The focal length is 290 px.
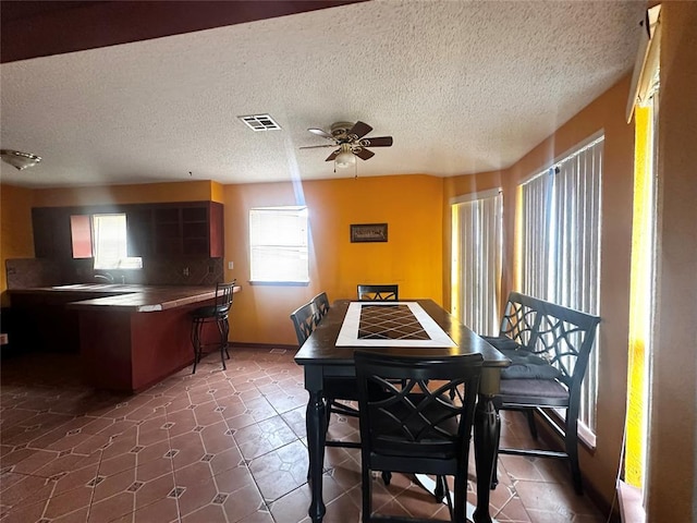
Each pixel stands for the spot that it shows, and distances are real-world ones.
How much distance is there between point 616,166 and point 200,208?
4.23m

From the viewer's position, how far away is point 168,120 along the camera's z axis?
2133 mm

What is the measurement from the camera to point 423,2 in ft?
3.69

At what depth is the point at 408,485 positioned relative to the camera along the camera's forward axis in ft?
5.60

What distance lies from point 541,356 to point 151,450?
9.70ft

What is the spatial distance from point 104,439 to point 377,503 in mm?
2047

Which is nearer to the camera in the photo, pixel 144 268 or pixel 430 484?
pixel 430 484

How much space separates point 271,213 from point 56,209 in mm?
3225

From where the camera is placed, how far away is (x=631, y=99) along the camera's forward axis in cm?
135

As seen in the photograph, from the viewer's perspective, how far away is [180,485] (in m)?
1.71

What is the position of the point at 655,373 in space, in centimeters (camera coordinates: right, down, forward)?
(105, 38, 99)

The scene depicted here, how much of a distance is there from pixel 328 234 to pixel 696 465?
3.60m

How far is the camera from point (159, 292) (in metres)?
3.46

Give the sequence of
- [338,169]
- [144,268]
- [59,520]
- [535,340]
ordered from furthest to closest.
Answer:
[144,268] → [338,169] → [535,340] → [59,520]

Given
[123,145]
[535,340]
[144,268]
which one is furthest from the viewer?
[144,268]

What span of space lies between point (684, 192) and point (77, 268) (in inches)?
246

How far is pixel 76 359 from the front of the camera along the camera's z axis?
150 inches

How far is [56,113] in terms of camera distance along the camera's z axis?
2.00m

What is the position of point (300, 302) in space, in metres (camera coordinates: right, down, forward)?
(-0.68, 0.58, 4.08)

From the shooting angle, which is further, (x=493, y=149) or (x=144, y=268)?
(x=144, y=268)

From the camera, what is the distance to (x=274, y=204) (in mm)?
4137

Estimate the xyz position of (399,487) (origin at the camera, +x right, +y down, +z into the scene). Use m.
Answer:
(0.30, 1.32, 1.69)
